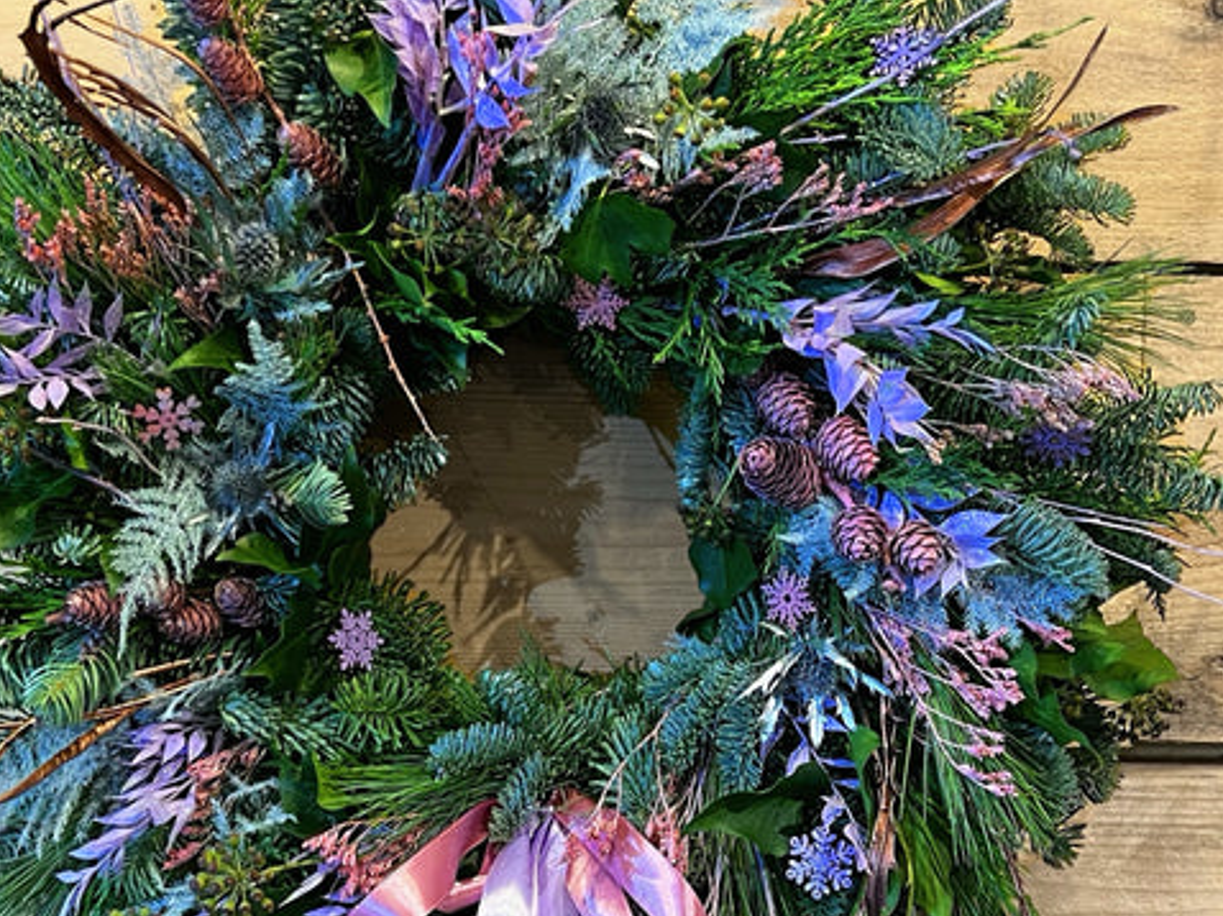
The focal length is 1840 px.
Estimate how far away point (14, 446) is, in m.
0.793
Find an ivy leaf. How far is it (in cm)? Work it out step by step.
Position in the image: (756, 817)
Edge pixels: (689, 822), (802, 817)
Apparent span = √((802 - 689)² + (822 - 817)²) = 113 px
Physical span ≈ 4.9 cm
Distance from the camera = focal length · physical span / apparent span = 1840 · 4.9 / 113 = 79.8 cm
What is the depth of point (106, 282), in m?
0.804
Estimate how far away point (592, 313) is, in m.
0.842
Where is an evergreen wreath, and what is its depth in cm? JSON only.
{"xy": [282, 433], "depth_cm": 81.5}
